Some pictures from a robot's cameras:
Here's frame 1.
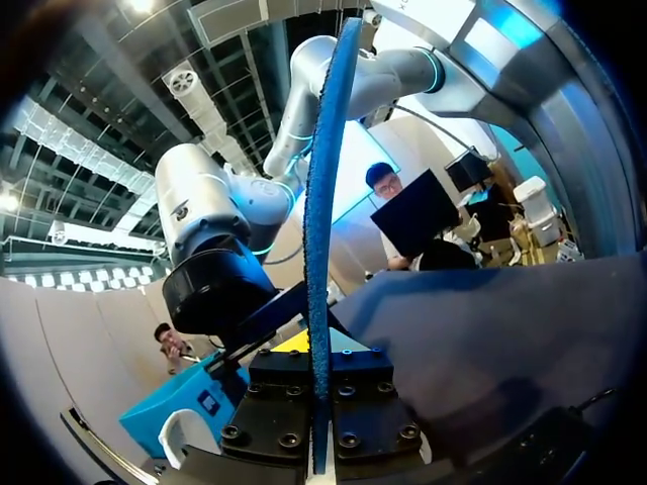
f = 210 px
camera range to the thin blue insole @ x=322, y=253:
6cm
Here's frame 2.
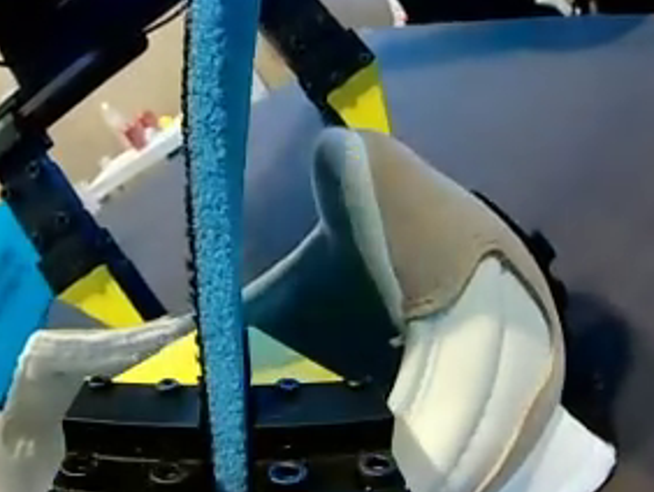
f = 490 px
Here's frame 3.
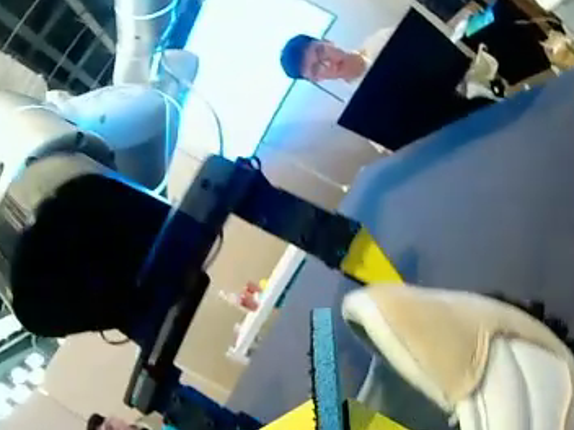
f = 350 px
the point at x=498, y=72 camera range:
190cm
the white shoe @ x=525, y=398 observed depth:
6cm
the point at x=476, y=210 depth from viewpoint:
29cm
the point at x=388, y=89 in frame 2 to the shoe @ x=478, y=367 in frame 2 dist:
48cm
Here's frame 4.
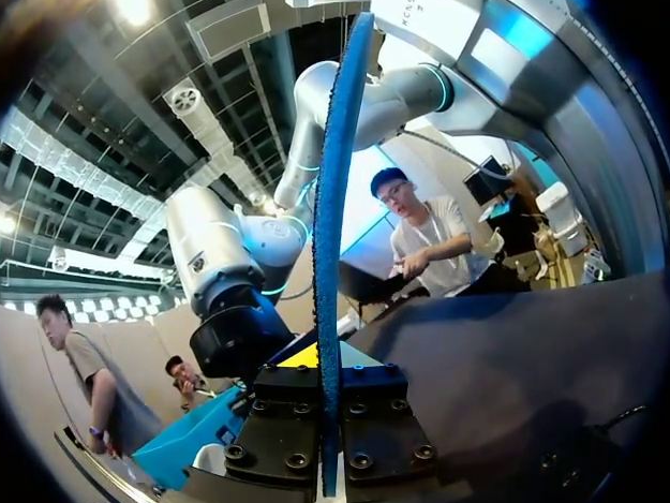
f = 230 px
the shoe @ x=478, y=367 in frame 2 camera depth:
10cm
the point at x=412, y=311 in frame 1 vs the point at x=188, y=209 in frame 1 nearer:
the point at x=188, y=209 in frame 1
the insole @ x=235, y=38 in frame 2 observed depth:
6cm
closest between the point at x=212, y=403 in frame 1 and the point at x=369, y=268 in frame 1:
the point at x=212, y=403 in frame 1
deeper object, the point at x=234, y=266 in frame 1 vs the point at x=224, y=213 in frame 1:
the point at x=224, y=213 in frame 1
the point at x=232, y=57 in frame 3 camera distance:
173cm
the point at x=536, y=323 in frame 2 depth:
11cm
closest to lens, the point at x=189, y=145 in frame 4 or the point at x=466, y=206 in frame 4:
the point at x=466, y=206 in frame 4
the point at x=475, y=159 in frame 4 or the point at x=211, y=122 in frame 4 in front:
the point at x=475, y=159 in frame 4
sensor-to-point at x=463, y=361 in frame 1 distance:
19cm
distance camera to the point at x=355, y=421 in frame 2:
8cm
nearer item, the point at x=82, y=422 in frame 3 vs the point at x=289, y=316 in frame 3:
the point at x=289, y=316 in frame 3
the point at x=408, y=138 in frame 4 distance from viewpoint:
238cm
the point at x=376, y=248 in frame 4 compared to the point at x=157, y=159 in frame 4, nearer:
the point at x=376, y=248 in frame 4
